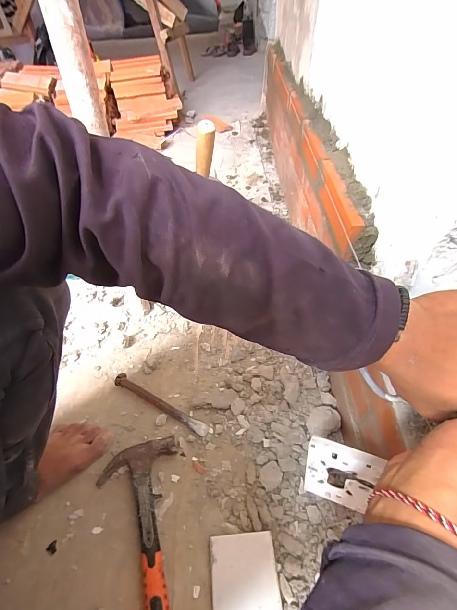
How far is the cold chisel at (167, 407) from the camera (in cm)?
57.4
